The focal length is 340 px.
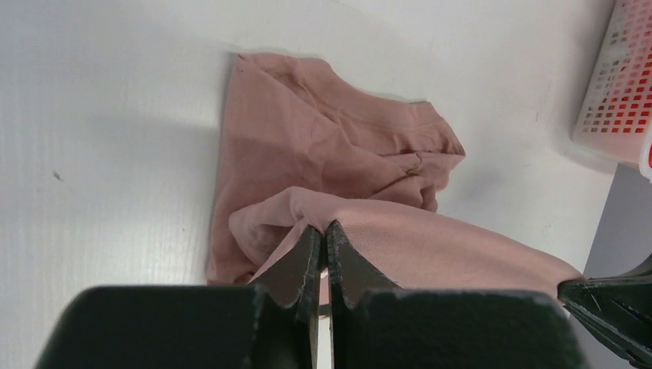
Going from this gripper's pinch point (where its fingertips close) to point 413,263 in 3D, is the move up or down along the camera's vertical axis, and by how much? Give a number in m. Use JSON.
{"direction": "down", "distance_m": 0.028}

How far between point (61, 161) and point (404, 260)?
0.231 metres

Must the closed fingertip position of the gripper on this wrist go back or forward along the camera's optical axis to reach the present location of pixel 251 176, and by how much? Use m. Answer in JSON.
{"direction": "forward", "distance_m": 0.128}

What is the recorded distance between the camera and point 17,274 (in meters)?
0.223

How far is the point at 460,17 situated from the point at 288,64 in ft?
0.678

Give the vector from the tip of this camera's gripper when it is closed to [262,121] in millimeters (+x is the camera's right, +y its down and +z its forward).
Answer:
(-51, -72, 123)

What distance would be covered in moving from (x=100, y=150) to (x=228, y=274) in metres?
0.132

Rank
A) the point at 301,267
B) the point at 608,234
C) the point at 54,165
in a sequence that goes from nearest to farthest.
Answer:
1. the point at 301,267
2. the point at 54,165
3. the point at 608,234

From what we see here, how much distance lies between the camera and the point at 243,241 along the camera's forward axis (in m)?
0.261

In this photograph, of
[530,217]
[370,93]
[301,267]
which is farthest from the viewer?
[530,217]

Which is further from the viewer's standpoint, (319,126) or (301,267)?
(319,126)

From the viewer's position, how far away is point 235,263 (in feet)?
0.922

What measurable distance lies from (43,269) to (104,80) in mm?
135

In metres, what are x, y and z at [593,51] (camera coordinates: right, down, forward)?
(0.386, -0.198, 0.480)

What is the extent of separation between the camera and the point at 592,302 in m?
0.256

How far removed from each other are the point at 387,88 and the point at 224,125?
0.534 ft

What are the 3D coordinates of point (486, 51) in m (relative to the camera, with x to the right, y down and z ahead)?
(0.183, -0.158, 0.384)

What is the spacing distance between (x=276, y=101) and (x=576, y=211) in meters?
0.561

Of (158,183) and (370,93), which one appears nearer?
(158,183)

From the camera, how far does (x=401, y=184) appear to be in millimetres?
350

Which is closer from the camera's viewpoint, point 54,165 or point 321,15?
point 54,165

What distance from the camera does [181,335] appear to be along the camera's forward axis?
0.105 feet

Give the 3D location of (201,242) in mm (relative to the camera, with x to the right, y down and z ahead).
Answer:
(-103, 44, 276)

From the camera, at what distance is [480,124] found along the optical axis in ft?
1.318

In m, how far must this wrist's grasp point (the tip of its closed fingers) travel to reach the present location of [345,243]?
0.036

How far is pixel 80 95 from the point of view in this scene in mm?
221

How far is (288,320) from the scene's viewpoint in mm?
48
